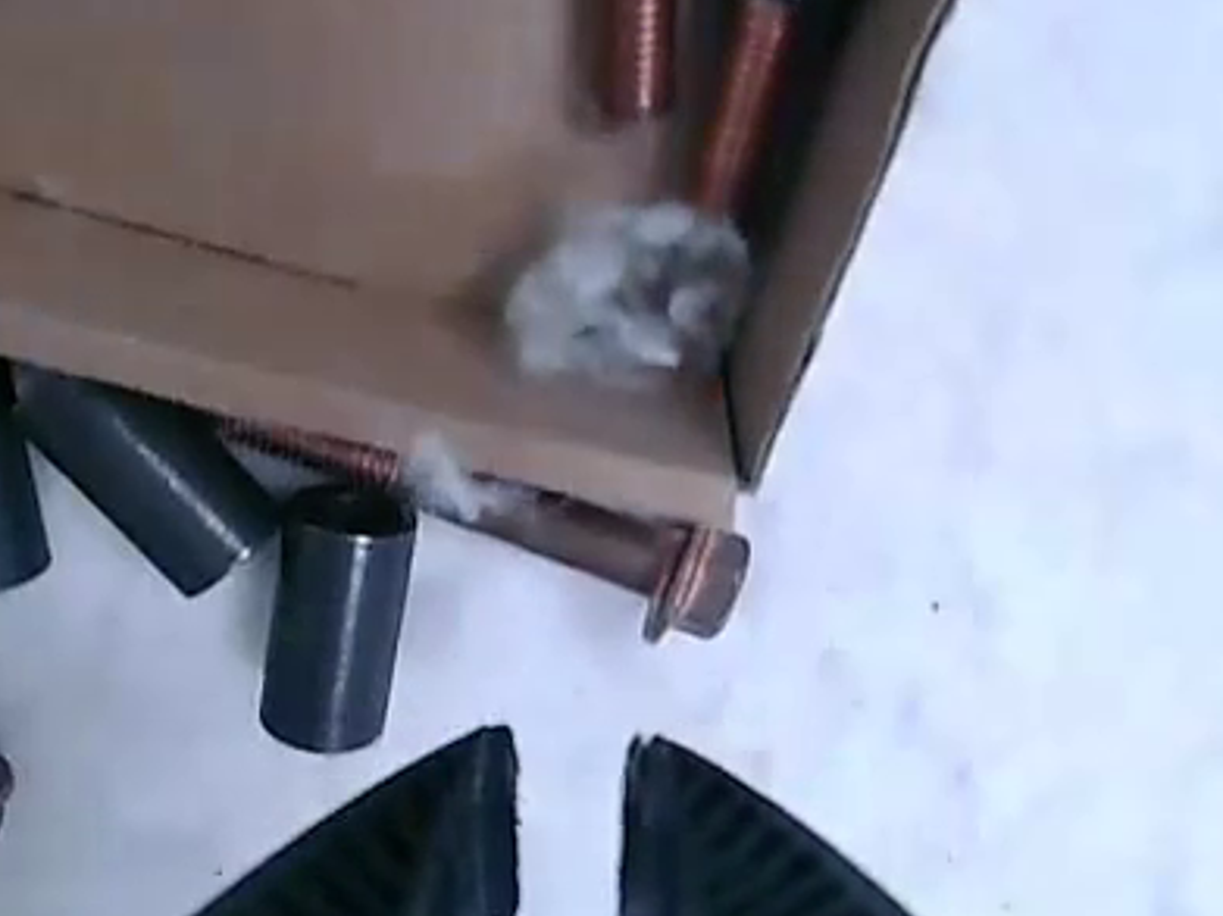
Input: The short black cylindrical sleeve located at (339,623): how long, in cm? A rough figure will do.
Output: About 4cm.
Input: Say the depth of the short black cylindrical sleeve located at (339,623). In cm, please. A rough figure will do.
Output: About 18cm.
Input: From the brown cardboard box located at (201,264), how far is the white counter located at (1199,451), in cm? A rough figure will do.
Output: About 13cm.
